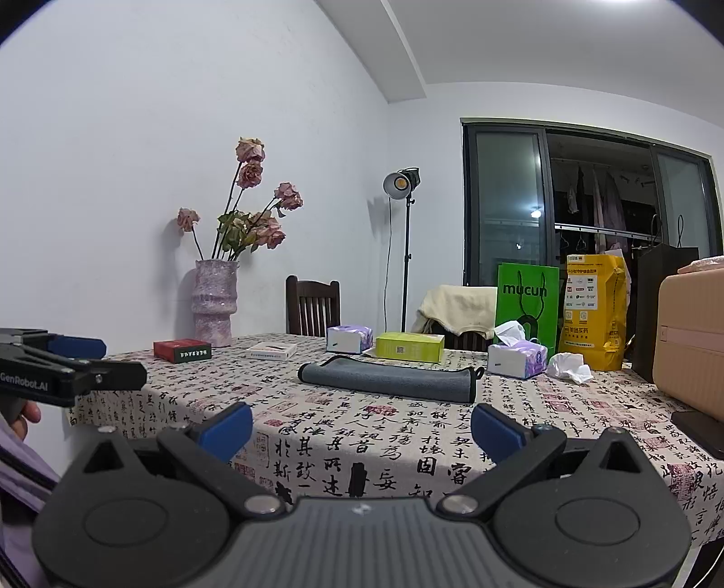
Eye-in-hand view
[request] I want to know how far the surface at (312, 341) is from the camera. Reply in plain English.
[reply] Roughly 110.0cm from the viewpoint.
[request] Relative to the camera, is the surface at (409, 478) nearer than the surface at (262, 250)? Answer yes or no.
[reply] Yes
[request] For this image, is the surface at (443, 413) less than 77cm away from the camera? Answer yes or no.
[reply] Yes
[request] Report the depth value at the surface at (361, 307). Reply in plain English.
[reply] Roughly 210.9cm from the viewpoint.
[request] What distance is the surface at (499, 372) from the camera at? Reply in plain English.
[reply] 68.6cm.
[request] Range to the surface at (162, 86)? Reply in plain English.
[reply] It's about 64.3cm away.
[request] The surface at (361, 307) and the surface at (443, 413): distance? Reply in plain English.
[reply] Close to 169.3cm.
